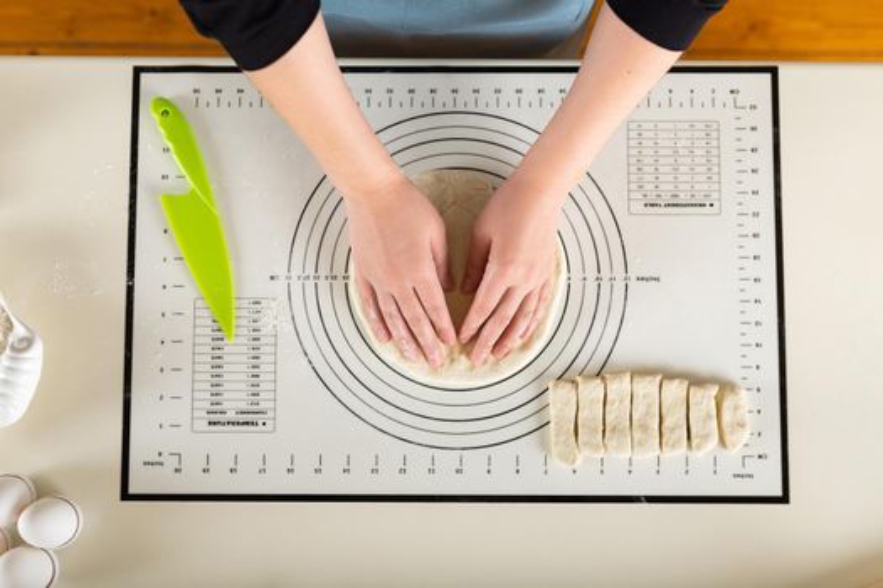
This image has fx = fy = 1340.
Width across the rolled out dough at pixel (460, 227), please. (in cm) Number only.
19.6
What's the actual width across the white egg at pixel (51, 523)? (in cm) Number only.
4.5
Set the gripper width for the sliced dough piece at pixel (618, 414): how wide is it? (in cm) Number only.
2.2
